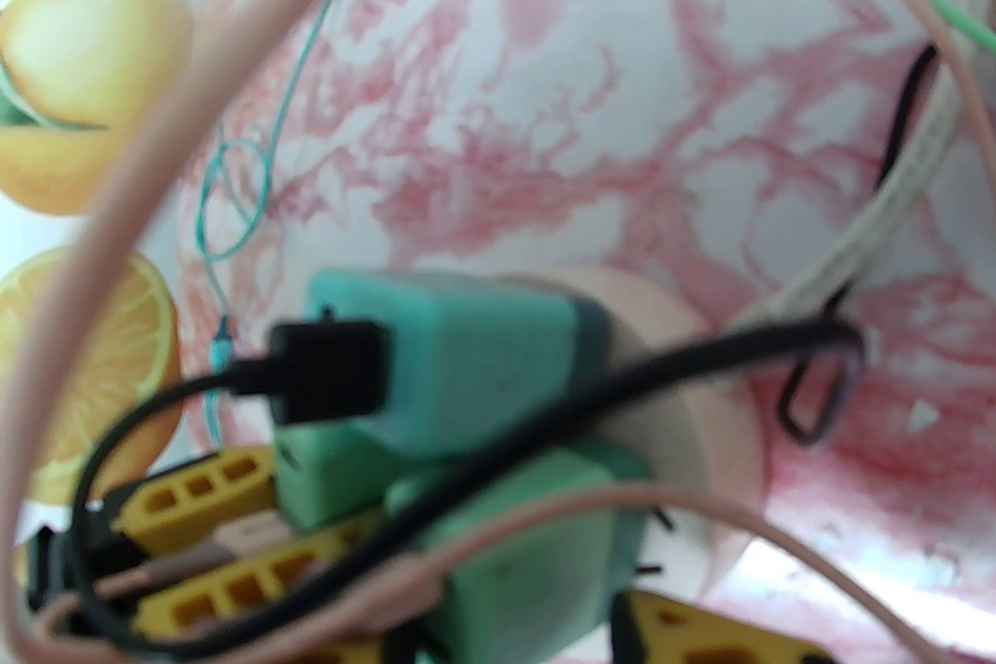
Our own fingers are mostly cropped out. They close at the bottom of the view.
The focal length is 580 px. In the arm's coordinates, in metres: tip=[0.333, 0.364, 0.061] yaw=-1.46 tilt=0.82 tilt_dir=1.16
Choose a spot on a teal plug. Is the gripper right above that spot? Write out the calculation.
Teal plug: at (479, 351)
Spot straight below the gripper: (529, 625)
Offset right in the image ≈ -0.009 m
Offset up in the image ≈ 0.047 m
Image right, in the arm's axes = (cos(yaw), sin(yaw)) = (cos(-1.46), sin(-1.46)) = (0.111, -0.994)
Image up, in the arm's axes = (-sin(yaw), cos(yaw)) = (0.994, 0.111)
Move = offset right * image right + offset up * image up = -0.009 * (0.111, -0.994) + 0.047 * (0.994, 0.111) = (0.046, 0.014) m
Target = tip + move = (0.333, 0.364) + (0.046, 0.014) = (0.379, 0.378) m
Length of the move = sqrt(0.046^2 + 0.014^2) = 0.048 m
Lined up (within 0.02 m)? 0.048 >= 0.02, so no
